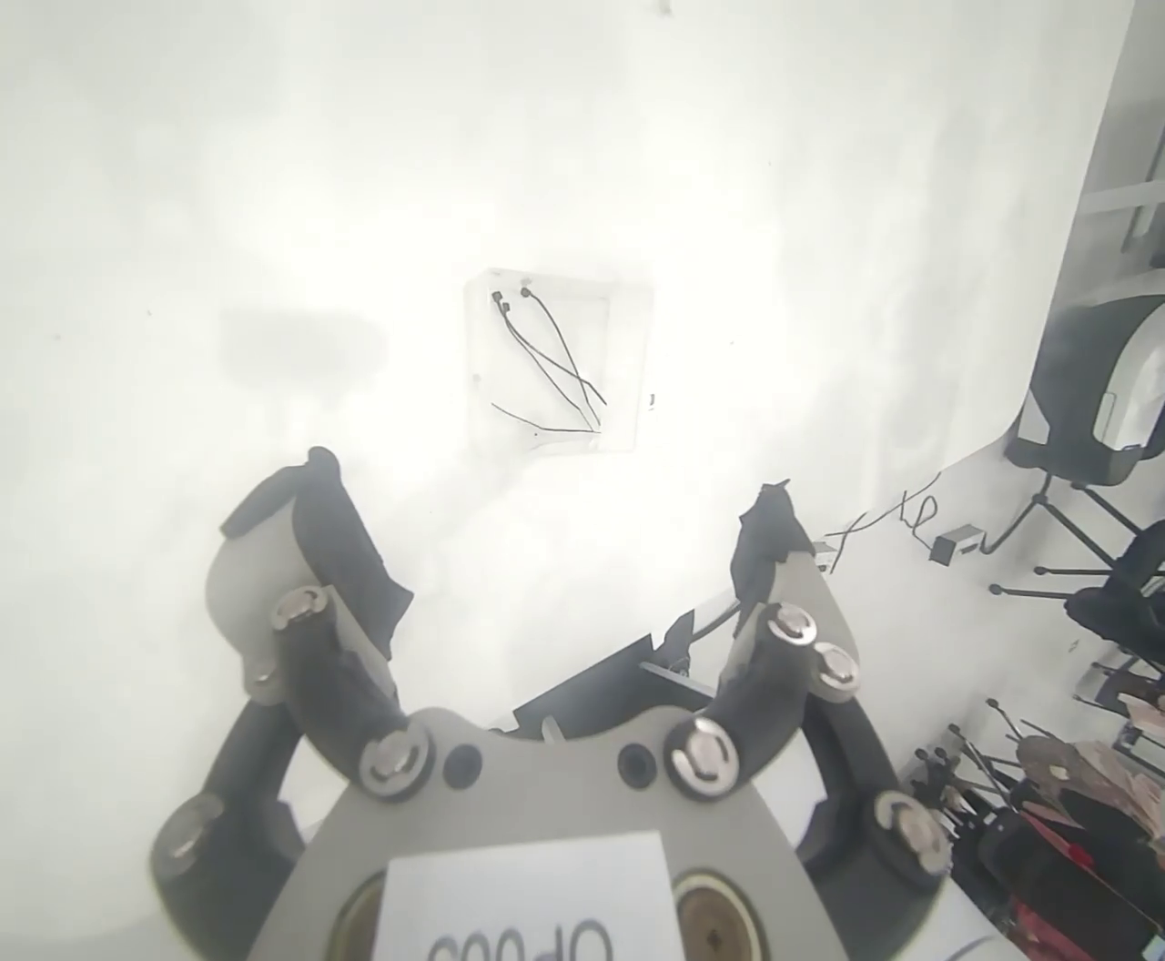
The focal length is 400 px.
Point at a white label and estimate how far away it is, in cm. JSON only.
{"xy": [588, 899], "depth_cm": 4.6}
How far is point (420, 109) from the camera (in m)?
0.192
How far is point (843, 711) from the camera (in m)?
0.078
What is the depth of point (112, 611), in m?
0.205
